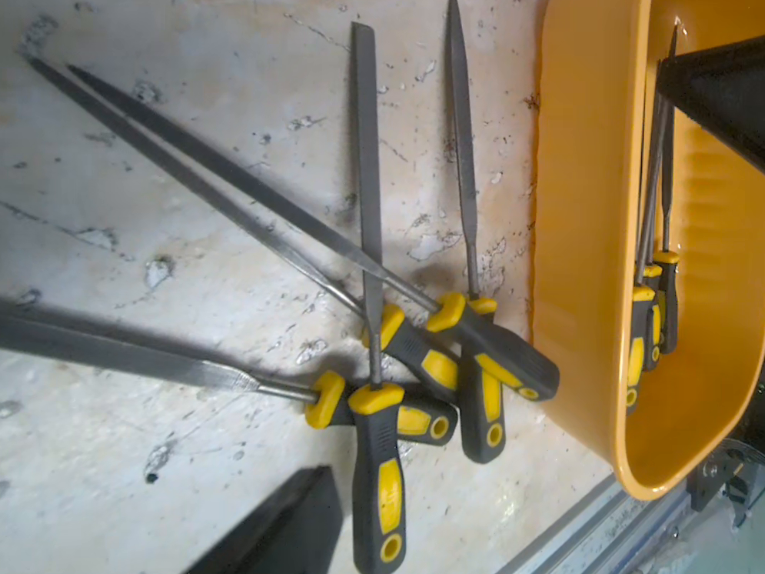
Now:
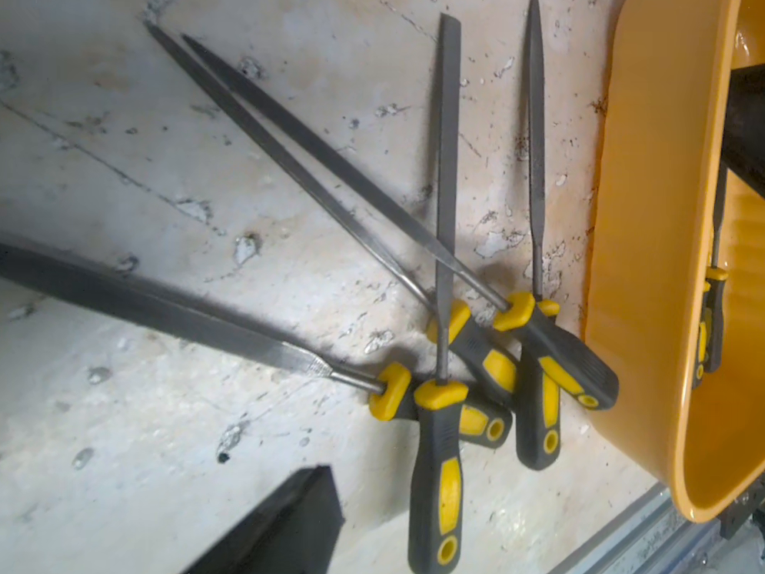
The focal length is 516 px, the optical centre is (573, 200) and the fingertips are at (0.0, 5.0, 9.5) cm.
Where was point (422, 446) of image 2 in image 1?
[360, 450]
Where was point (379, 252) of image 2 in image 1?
[302, 265]
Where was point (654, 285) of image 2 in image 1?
[591, 276]
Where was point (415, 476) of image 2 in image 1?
[355, 480]
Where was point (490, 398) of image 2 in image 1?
[435, 396]
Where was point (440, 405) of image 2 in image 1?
[375, 409]
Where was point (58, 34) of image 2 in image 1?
out of view
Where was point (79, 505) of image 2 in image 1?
out of view
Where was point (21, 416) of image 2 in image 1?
out of view
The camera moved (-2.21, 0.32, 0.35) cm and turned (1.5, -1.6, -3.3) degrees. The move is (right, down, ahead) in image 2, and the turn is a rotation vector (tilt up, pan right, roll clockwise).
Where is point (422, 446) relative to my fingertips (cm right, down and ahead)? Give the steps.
Same point in image 1: (360, 450)
Lens distortion: small
Without the rotation = (360, 450) rotated by (-1.5, 1.6, 3.3) degrees = (360, 452)
Shift in x = 360 - 422 = -62 px
Pixels from centre = 360 - 573 = -213 px
Depth = (focal length × move right - pixels from centre × move ahead) / shift = (516 × (-2.21) - (-213) × 0.35) / (-62) = (-1140.36 - (-74.55)) / (-62) = -1065.81 / (-62) = 17.2 cm
Right of the camera ≈ -5.0 cm
Down from the camera ≈ 7.7 cm
Offset = (right, down, depth) - fingertips = (-5.0, 7.7, 17.2) - (0.0, 5.0, 9.5) = (-5.0, 2.7, 7.7) cm
Between the fingers? no
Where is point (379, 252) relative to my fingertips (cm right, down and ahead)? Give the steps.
Same point in image 1: (302, 265)
Lens distortion: small
Without the rotation = (302, 265) rotated by (-1.5, 1.6, 3.3) degrees = (316, 263)
Shift in x = 316 - 379 = -63 px
Pixels from centre = 316 - 573 = -257 px
Depth = (focal length × move right - pixels from centre × move ahead) / shift = (516 × (-2.21) - (-257) × 0.35) / (-63) = (-1140.36 - (-89.95)) / (-63) = -1050.41 / (-63) = 16.7 cm
Right of the camera = (x - centre x) × depth / focal length = (379 - 573) × 16.7 / 516 = -6.3 cm
Down from the camera = (y - centre y) × depth / focal length = (252 - 200) × 16.7 / 516 = 1.7 cm
Offset = (right, down, depth) - fingertips = (-6.3, 1.7, 16.7) - (0.0, 5.0, 9.5) = (-6.3, -3.3, 7.2) cm
Between the fingers? no
